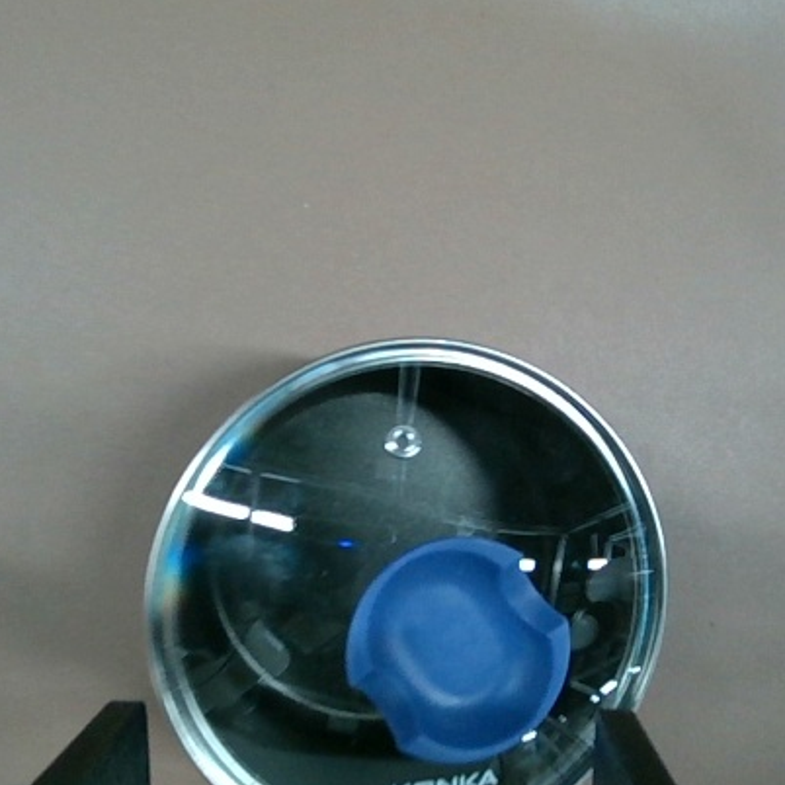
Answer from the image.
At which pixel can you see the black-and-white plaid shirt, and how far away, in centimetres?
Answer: Not found
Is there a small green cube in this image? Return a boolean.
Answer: False
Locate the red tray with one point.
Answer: No red tray visible
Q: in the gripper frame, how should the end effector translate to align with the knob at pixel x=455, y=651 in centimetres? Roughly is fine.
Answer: right by 2, then up by 1
